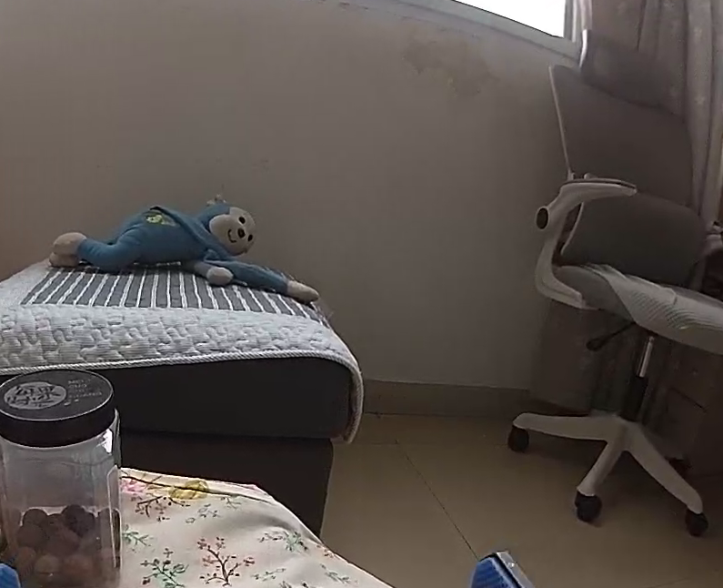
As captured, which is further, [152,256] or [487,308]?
[487,308]

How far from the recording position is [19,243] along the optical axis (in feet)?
3.61

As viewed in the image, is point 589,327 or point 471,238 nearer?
point 589,327

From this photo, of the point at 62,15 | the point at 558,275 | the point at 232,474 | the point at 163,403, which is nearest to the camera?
the point at 163,403

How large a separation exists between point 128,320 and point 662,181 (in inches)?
53.49

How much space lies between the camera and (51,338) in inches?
23.96

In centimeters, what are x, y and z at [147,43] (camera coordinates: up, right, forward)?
(57.8, -43.4, 110.0)

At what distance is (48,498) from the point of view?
32.7 cm

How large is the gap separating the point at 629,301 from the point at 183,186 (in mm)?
968

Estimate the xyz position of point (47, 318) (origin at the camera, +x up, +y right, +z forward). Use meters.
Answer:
(-0.019, -0.390, 0.629)

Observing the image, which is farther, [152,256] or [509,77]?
[509,77]

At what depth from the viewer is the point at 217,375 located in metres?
0.65

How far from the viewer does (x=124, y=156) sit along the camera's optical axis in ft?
3.74

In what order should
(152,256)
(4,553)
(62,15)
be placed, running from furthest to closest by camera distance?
(62,15) > (152,256) > (4,553)

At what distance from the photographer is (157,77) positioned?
1.12 metres

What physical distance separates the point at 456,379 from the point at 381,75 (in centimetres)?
81.2

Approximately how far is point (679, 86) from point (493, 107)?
64.8 cm

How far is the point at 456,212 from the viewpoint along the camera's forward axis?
140.7 cm

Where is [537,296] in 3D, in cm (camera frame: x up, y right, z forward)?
(0.9, 49.6, 153.7)

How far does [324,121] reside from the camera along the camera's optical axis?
1261 millimetres

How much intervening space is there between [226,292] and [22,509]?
0.55 metres

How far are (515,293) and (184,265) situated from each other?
0.92 metres

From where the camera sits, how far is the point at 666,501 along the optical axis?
3.980 feet
